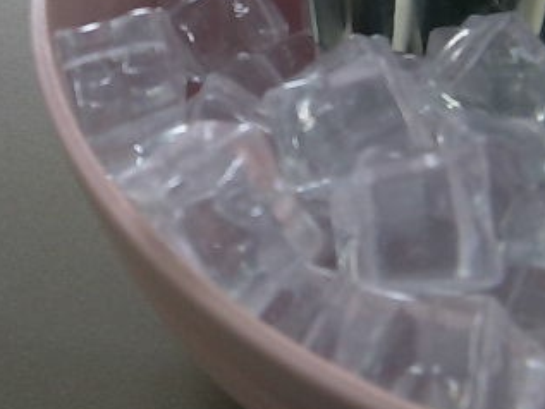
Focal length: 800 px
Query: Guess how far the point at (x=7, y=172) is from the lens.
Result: about 24.0 centimeters
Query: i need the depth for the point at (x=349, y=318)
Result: about 15.2 centimeters
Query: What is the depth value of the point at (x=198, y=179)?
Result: about 16.2 centimeters
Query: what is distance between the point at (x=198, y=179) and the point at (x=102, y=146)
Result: about 2.5 centimeters
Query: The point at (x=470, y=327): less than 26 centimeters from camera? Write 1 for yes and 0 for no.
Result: 1
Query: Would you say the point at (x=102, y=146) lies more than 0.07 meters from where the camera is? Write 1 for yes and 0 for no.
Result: 1
